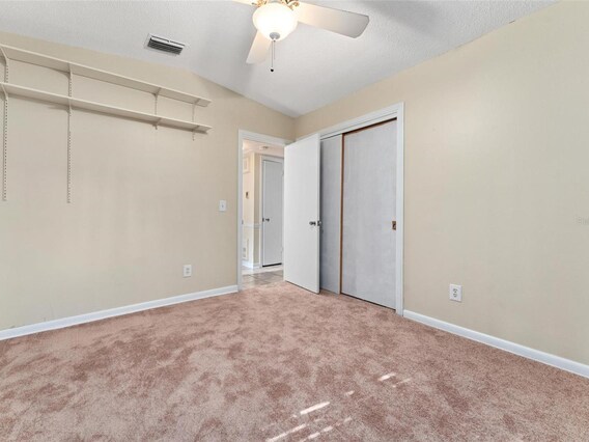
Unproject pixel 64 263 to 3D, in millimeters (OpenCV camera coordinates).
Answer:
(-2004, 366, 2381)

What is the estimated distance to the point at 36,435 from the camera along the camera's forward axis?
119 cm

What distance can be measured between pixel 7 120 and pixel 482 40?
3717 mm

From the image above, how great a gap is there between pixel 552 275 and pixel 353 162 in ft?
6.62

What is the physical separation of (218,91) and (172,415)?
3138 mm

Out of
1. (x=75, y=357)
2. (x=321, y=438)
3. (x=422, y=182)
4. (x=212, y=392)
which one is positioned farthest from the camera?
(x=422, y=182)

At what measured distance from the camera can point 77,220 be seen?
8.01 feet

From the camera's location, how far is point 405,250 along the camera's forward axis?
2.74 m

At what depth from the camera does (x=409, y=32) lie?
223 centimetres

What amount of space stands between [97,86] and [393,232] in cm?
314

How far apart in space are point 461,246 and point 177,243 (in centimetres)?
271

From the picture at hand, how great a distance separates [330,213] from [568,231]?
2.19 meters

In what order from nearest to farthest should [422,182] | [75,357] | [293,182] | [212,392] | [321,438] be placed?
1. [321,438]
2. [212,392]
3. [75,357]
4. [422,182]
5. [293,182]

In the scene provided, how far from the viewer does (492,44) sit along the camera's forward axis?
218 centimetres

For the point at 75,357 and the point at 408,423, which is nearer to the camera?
the point at 408,423

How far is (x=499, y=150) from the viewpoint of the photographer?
84.8 inches

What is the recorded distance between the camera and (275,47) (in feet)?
8.25

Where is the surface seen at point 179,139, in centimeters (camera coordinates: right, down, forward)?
(-125, -88, 303)

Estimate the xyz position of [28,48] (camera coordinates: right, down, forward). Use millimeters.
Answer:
(-2173, -1408, 2217)

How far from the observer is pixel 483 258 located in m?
2.24

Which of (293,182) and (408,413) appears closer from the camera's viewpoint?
(408,413)

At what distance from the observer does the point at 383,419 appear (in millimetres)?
1371

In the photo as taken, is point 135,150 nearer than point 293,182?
Yes
